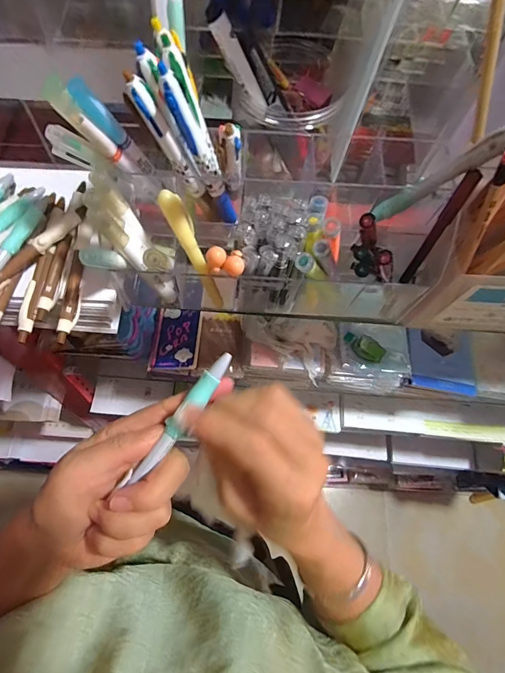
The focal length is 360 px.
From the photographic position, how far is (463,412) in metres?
0.669

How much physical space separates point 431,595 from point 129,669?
1530 millimetres

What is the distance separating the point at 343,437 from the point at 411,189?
706 millimetres

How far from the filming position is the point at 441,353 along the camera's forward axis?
21.51 inches

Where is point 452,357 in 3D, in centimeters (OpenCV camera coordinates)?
(28.6, 3.3, 54.6)

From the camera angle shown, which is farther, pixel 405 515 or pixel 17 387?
pixel 405 515

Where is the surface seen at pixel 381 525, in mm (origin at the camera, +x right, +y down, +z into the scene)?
(450, 669, 1276)

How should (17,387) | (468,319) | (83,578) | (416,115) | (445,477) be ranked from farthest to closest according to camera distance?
(445,477), (17,387), (416,115), (468,319), (83,578)

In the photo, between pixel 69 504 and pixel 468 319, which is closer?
pixel 69 504

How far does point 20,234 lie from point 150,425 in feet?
0.649

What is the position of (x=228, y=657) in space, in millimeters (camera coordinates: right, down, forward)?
(-16, 209, 222)

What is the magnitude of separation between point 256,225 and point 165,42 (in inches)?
4.66

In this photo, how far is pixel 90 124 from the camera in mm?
231

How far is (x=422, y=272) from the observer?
32.1 centimetres

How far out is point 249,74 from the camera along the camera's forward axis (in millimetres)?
362

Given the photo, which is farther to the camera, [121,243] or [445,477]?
[445,477]

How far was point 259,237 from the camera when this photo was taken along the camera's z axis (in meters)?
0.279

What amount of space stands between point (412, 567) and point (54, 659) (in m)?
1.532

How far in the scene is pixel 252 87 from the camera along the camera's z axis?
1.213 ft

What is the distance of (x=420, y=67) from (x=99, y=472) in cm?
56.8

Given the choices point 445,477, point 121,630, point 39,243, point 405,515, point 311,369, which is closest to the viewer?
point 121,630

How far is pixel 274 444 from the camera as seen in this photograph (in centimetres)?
19.6

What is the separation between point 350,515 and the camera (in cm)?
125.0
